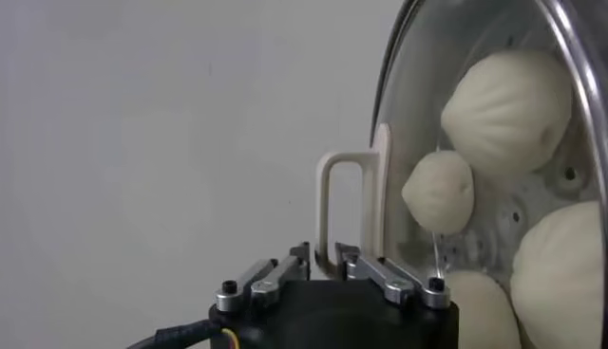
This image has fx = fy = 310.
The actual distance between the spot at pixel (237, 55) and the spot at pixel (125, 277) is close to 0.454 m.
When the spot at pixel (407, 79) and the spot at pixel (237, 55) are compared by camera distance, the farther is the spot at pixel (237, 55).
Measured in 3D, the distance from the spot at pixel (110, 107) to the spot at pixel (306, 83) is 0.343 m.
